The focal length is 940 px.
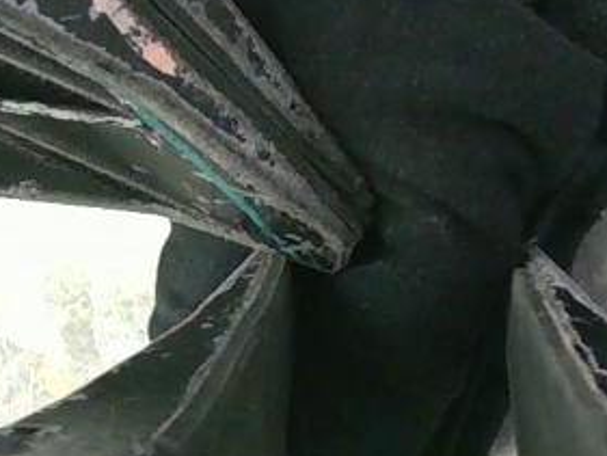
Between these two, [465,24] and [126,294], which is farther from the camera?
[126,294]

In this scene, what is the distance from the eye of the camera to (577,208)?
141mm

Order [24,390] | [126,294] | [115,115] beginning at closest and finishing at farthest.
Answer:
[115,115] < [126,294] < [24,390]

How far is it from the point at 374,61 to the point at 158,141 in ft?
0.099

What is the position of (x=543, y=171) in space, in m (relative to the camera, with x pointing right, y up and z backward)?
(0.034, 0.008, -0.128)

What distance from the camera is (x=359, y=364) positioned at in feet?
0.451

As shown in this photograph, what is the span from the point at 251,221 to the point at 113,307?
0.098 m

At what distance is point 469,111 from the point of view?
4.81 inches

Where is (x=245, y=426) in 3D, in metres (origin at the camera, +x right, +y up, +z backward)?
(-0.006, -0.020, -0.099)

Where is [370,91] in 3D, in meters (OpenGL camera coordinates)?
(0.009, 0.018, -0.123)

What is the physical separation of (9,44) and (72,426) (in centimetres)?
5.7

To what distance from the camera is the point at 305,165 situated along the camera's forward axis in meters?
0.125

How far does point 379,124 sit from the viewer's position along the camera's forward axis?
0.408ft

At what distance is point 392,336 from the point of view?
0.135m

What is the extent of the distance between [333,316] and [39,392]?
0.409 feet

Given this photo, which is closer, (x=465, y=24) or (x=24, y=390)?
(x=465, y=24)

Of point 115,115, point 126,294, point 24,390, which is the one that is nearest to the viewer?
point 115,115

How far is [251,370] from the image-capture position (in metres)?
0.102

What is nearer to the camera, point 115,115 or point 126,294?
point 115,115

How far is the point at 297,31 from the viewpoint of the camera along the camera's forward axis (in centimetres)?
12.4

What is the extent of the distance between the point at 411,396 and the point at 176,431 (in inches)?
2.56

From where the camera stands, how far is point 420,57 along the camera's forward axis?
12.1 cm
